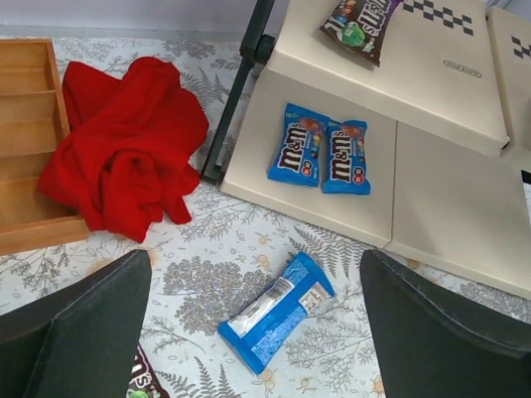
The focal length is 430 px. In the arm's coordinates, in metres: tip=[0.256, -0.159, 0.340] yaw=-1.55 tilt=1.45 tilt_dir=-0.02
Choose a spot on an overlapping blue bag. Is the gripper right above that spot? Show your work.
Overlapping blue bag: at (292, 169)
Spot straight below the gripper: (162, 392)
Error right in the picture ≈ 0.125 m
Error up in the picture ≈ 0.260 m
Picture right, in the arm's axes = (cos(yaw), sin(yaw)) = (cos(-1.55), sin(-1.55)) = (0.021, -1.000)
Picture up, in the arm's axes = (-sin(yaw), cos(yaw)) = (1.000, 0.021)
Move = error right × picture right + error up × picture up = 0.125 × (0.021, -1.000) + 0.260 × (1.000, 0.021) = (0.263, -0.120) m
New position = tip + move = (0.256, -0.159) + (0.263, -0.120) = (0.519, -0.279) m
Length of the move = √(0.263² + (-0.120)²) = 0.289 m
Lined up (within 0.02 m)? 0.289 ≥ 0.02, so no
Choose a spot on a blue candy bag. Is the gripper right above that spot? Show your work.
Blue candy bag: at (257, 330)
Spot straight below the gripper: (162, 392)
Error right in the picture ≈ 0.090 m
Error up in the picture ≈ 0.064 m
Picture right, in the arm's axes = (cos(yaw), sin(yaw)) = (cos(-1.55), sin(-1.55)) = (0.021, -1.000)
Picture up, in the arm's axes = (-sin(yaw), cos(yaw)) = (1.000, 0.021)
Move = error right × picture right + error up × picture up = 0.090 × (0.021, -1.000) + 0.064 × (1.000, 0.021) = (0.066, -0.089) m
New position = tip + move = (0.256, -0.159) + (0.066, -0.089) = (0.322, -0.248) m
Length of the move = √(0.066² + (-0.089)²) = 0.111 m
Lined up (within 0.02 m)? 0.111 ≥ 0.02, so no
